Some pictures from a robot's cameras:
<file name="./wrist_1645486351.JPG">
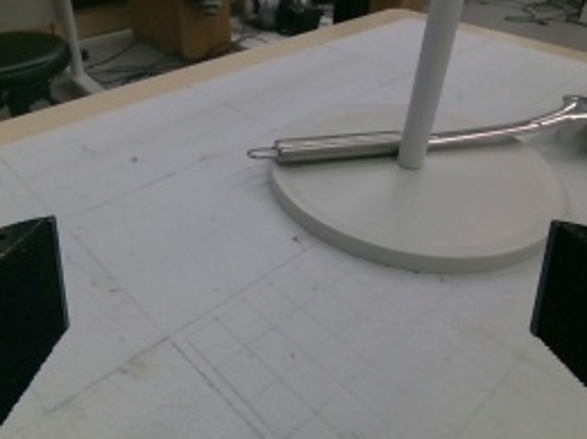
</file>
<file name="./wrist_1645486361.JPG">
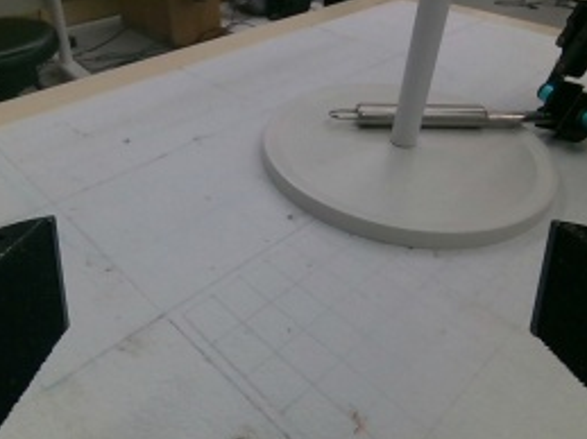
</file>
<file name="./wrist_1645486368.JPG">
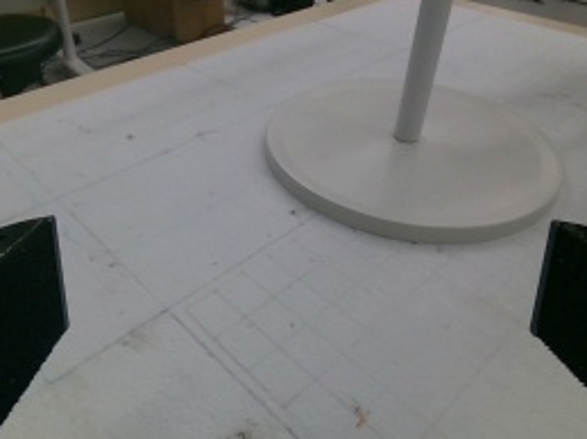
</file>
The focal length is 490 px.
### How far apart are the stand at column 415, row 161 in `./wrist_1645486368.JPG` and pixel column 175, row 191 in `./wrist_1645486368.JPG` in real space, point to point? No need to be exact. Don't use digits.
Seventeen centimetres.

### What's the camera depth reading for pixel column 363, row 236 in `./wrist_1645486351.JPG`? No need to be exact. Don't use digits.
Thirty centimetres.

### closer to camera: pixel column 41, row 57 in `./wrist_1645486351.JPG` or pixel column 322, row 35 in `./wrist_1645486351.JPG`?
Pixel column 322, row 35 in `./wrist_1645486351.JPG`.

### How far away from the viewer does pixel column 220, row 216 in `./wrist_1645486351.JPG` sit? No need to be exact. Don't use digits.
Thirty-three centimetres.

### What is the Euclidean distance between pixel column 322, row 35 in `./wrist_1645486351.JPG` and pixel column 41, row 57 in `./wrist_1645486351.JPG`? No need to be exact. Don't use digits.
Eighty centimetres.

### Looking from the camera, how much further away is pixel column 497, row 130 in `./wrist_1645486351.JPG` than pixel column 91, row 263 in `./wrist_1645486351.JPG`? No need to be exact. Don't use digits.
Thirteen centimetres.

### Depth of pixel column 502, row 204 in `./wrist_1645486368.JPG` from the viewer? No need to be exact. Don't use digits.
Thirty-two centimetres.

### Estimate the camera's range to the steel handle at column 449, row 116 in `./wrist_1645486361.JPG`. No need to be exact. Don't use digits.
Thirty-nine centimetres.

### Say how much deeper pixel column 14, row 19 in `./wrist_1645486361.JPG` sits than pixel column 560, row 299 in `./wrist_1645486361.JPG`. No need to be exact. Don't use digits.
One hundred twelve centimetres.

